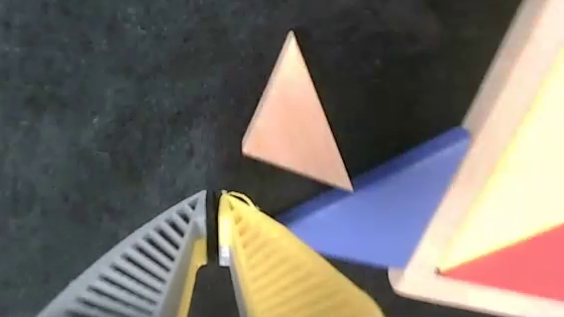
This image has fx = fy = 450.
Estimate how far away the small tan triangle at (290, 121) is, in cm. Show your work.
Real size ≈ 2.4 cm
Endpoints: (242, 140), (323, 109)
Apparent size = √((323 - 242)² + (140 - 109)²) = 87 px
Distance = focal length × real size / apparent size = 450 × 2.4 / 87 = 12.4 cm
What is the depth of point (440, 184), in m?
0.128
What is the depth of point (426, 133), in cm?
13.0
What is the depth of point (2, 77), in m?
0.124
